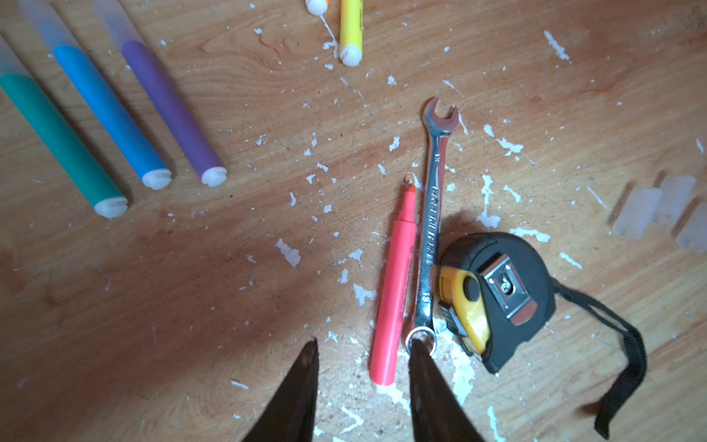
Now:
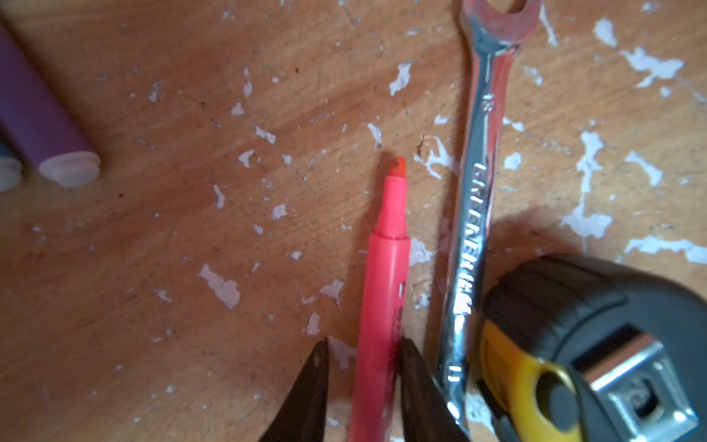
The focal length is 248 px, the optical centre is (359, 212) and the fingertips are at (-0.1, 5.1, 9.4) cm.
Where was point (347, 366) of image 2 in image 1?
[364, 302]
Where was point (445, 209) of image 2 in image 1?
[418, 210]
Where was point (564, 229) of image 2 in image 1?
[478, 222]
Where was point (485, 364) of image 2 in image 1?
[441, 290]
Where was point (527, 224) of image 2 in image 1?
[460, 219]
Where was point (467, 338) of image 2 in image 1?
[432, 281]
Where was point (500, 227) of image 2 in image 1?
[446, 221]
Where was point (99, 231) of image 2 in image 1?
[213, 217]
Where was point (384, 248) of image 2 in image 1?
[405, 226]
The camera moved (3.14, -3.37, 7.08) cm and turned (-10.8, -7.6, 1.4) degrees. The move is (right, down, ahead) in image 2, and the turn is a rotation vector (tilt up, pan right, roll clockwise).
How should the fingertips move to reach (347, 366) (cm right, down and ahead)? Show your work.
Same point in image 1: (364, 302)
Lens distortion: small
With the camera's turn undone = (364, 302) rotated by (10.8, 7.6, -1.4) degrees = (398, 252)
Disparity in y = 252 − 366 = -114 px
Pixels from centre = 252 − 212 = 40 px
Depth = (focal length × move down − pixels from centre × move ahead) / disparity = (248 × (-3.37) − 40 × 7.08) / (-114) = (-835.76 − 283.2) / (-114) = -1118.96 / (-114) = 9.8 cm
Right of the camera ≈ -0.5 cm
Down from the camera ≈ 5.7 cm
Offset = (right, down, depth) − fingertips = (-0.5, 5.7, 9.8) − (-0.1, 5.1, 9.4) = (-0.4, 0.6, 0.4) cm
Between the fingers? yes
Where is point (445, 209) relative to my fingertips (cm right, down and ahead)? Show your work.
Same point in image 1: (418, 210)
Lens distortion: small
With the camera's turn undone = (418, 210) rotated by (10.8, 7.6, -1.4) degrees = (455, 159)
Disparity in y = 159 − 209 = -50 px
Pixels from centre = 159 − 212 = -53 px
Depth = (focal length × move down − pixels from centre × move ahead) / disparity = (248 × (-3.37) − (-53) × 7.08) / (-50) = (-835.76 − (-375.24)) / (-50) = -460.52 / (-50) = 9.2 cm
Right of the camera = (x − centre x) × depth / focal length = (445 − 359) × 9.2 / 248 = 3.2 cm
Down from the camera = (y − centre y) × depth / focal length = (209 − 212) × 9.2 / 248 = -0.1 cm
Offset = (right, down, depth) − fingertips = (3.2, -0.1, 9.2) − (-0.1, 5.1, 9.4) = (3.3, -5.2, -0.2) cm
Between the fingers? no
